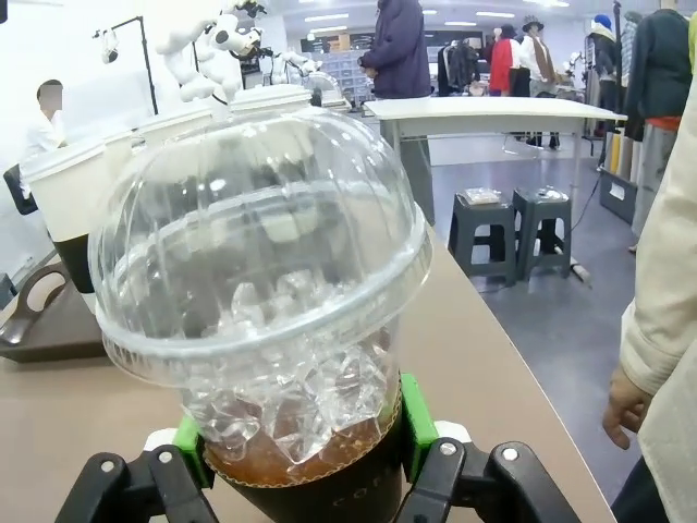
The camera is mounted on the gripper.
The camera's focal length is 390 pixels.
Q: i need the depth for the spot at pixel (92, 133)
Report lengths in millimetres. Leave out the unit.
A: 1735
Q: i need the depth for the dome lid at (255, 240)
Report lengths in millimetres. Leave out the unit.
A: 82
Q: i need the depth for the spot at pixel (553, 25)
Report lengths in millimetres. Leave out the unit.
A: 4250
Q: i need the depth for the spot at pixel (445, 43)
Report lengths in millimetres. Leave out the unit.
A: 5286
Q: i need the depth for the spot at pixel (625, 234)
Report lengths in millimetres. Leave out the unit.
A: 2144
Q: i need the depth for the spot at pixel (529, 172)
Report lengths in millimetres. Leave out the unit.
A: 3476
